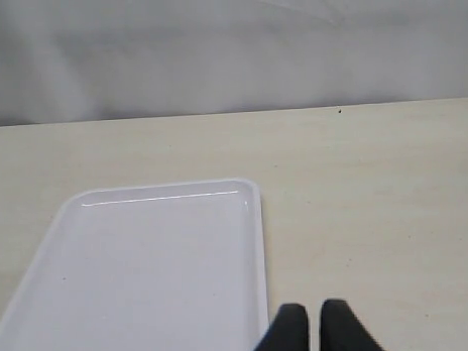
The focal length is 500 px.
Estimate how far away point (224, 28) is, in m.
0.61
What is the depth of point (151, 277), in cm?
41.4
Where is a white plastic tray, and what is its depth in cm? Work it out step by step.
Position in the image: (138, 303)
Endpoints: (8, 306), (264, 284)
Apparent span = √((264 - 8)² + (306 - 284)²) = 257 px
Real span ≈ 19.6 cm
Distance from the camera = focal length · real span / apparent span = 500 · 19.6 / 257 = 38.1 cm
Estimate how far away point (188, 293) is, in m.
0.40
